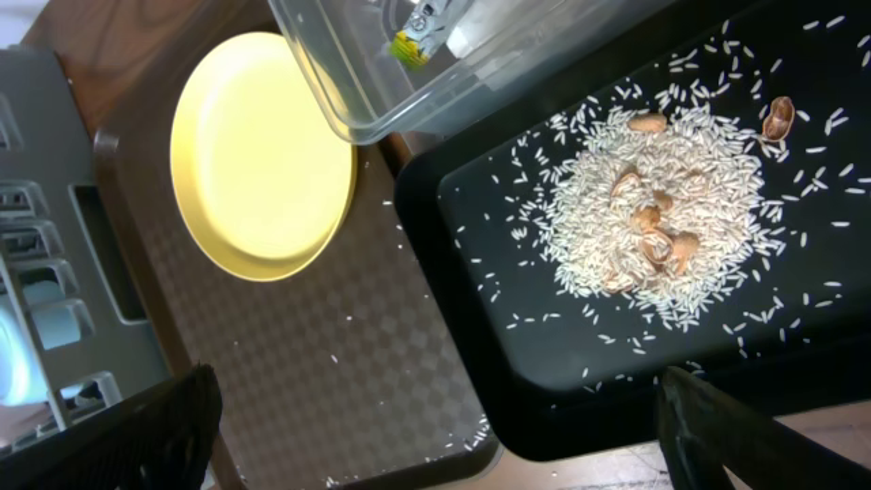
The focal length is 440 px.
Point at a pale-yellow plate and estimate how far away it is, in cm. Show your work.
Location: (261, 161)
Endpoints: (195, 70), (313, 257)
Apparent span = sqrt((313 - 195)**2 + (257 - 70)**2) = 221 px
Actual span ~ 17.8 cm
Distance from the camera = focal length * actual span / apparent span = 440 * 17.8 / 221 = 35.4 cm
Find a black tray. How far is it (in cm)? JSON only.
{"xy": [554, 421], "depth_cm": 27.0}
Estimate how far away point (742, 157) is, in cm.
21.9
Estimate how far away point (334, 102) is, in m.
0.20
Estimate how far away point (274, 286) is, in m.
0.36
